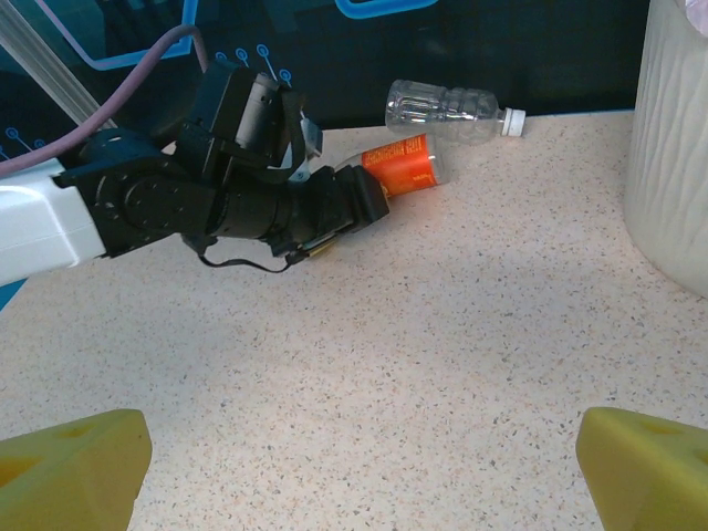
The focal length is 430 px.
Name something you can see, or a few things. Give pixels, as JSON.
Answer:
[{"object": "clear bottle", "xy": [443, 107]}]

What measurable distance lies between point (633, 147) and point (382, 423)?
0.306 metres

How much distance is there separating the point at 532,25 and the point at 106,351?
2.013ft

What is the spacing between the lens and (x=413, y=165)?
0.465 m

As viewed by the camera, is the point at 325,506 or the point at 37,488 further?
the point at 325,506

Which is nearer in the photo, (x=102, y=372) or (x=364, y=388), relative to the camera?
(x=364, y=388)

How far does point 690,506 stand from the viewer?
6.4cm

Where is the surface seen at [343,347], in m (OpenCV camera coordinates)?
(-0.012, 0.075, 0.419)

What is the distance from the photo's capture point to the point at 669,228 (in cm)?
32.6

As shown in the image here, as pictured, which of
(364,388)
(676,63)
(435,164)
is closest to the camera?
(676,63)

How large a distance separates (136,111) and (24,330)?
41.8cm

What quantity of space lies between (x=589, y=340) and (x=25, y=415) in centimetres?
59.9

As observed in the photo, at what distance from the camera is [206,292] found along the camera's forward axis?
52.3cm

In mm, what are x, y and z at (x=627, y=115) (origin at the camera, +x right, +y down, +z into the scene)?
(307, -174, 484)

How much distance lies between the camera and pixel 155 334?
19.98 inches

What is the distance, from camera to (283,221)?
36.3cm

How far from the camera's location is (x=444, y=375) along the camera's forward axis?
37.2 cm

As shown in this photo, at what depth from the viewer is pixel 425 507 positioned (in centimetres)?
31.7
